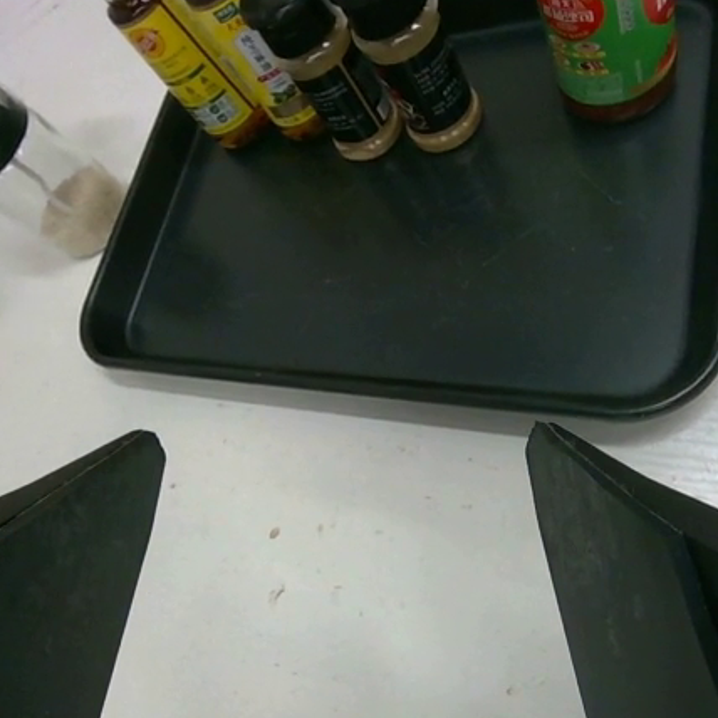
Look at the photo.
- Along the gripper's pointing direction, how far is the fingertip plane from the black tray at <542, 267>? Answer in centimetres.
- 14.3 centimetres
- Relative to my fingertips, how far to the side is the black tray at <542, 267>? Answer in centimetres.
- 8.7 centimetres right
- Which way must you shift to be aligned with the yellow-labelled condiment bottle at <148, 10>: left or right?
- left
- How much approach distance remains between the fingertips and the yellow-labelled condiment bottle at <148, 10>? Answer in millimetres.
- 273 millimetres
